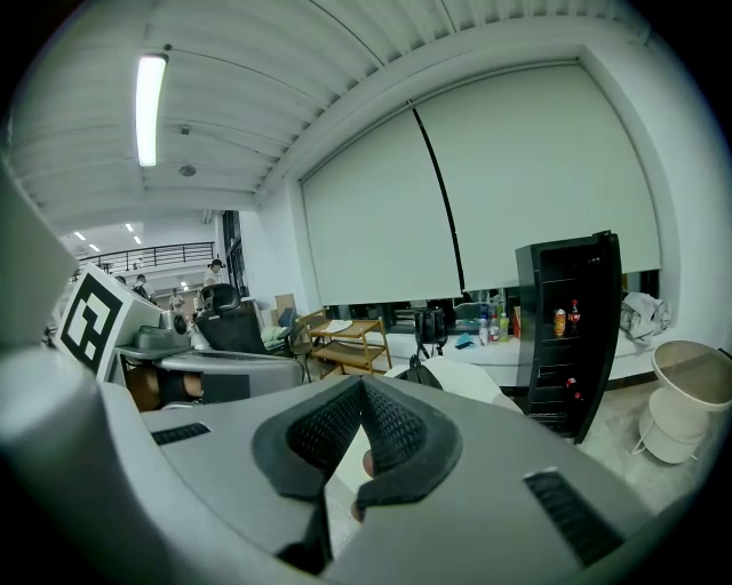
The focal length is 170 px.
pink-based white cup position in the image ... can't see any pink-based white cup
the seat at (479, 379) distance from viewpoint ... 2.2 feet
